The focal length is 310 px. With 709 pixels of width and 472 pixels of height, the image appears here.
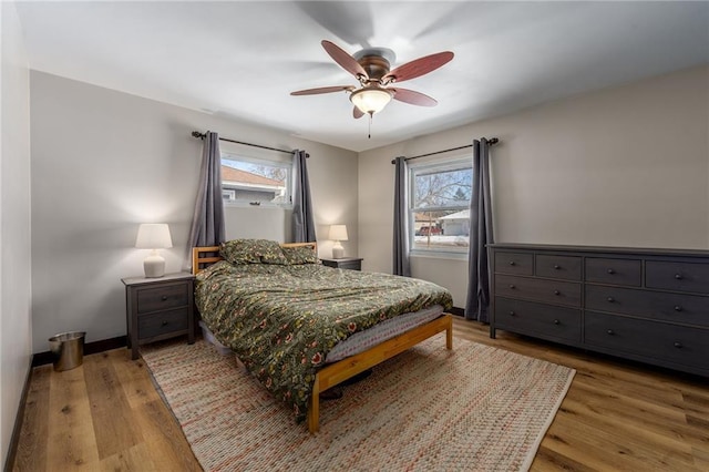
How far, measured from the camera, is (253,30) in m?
2.10

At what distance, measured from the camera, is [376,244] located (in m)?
5.08

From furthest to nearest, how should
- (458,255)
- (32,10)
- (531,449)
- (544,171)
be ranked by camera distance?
(458,255) > (544,171) > (32,10) > (531,449)

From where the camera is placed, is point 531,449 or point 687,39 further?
point 687,39

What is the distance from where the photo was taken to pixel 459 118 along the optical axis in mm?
3730

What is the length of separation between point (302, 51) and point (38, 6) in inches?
63.2

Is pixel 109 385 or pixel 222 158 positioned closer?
pixel 109 385

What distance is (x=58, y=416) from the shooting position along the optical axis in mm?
1905

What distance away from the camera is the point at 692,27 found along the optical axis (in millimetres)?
2049

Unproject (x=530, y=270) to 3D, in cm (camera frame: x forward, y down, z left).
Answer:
(300, 34, -172)

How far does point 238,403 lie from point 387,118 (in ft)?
10.7

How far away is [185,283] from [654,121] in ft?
15.1

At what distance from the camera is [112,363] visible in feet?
8.69

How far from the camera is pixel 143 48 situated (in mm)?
2291

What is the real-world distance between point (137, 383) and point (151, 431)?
0.70 m

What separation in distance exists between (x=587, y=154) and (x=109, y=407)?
178 inches

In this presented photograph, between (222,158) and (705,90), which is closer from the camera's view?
(705,90)

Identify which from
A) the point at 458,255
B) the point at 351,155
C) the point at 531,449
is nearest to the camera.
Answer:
the point at 531,449

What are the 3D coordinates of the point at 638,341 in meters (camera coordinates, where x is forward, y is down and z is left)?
(2.44, 0.84, -2.26)

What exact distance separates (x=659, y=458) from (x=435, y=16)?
9.03 feet

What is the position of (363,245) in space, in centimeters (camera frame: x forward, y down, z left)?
(527, 16, -16)

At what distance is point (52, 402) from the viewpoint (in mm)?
2045

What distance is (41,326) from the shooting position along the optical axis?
2.64 metres
